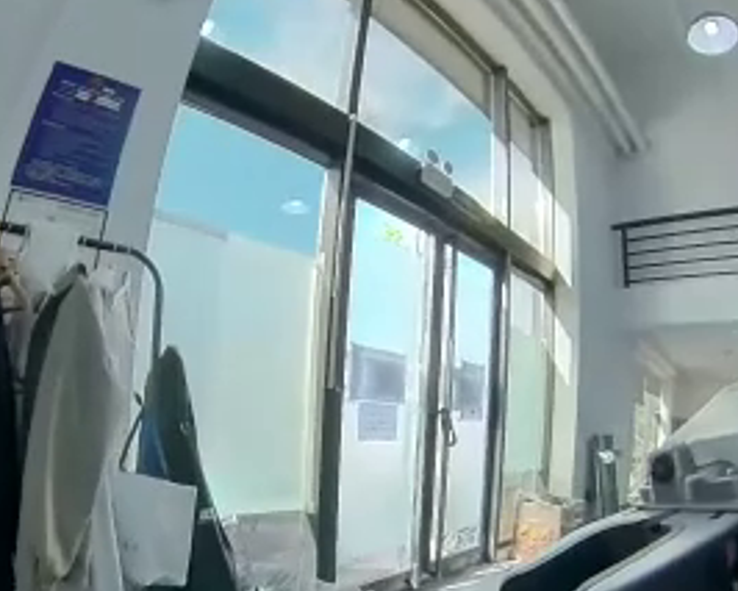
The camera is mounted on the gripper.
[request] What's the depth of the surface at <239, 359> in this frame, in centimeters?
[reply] Its depth is about 185.1 centimeters.
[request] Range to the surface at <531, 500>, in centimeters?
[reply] The depth is 285.5 centimeters.
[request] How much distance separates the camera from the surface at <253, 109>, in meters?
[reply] 2.019 meters, roughly.
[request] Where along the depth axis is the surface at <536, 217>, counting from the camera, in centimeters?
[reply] 396.9 centimeters or so.
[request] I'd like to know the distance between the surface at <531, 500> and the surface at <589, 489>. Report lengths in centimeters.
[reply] My estimate is 107.4 centimeters.
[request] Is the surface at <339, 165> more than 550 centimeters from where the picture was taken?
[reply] no
